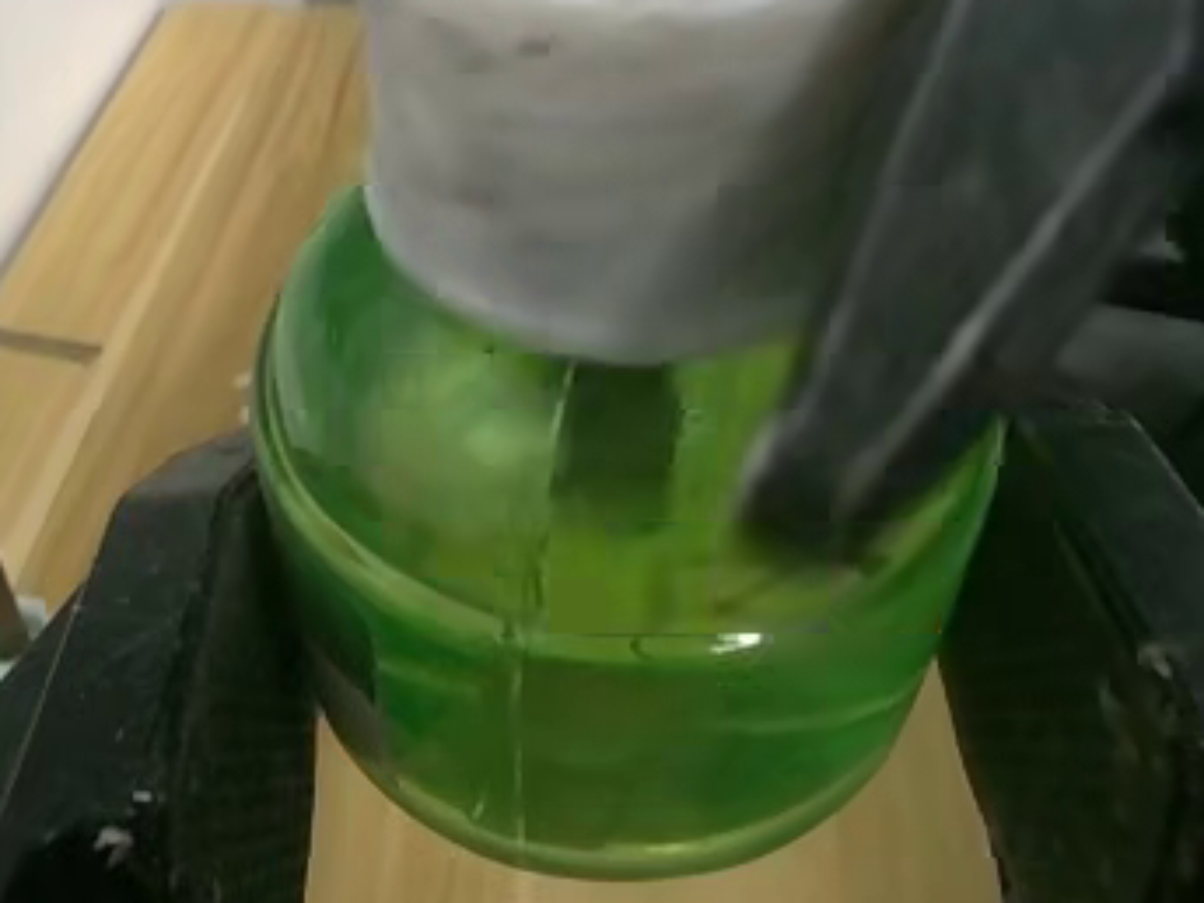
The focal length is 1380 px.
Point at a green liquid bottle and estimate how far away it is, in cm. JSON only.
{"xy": [607, 624], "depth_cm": 6.7}
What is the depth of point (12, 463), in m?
0.395
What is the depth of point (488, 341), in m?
0.065
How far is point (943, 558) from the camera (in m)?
0.073
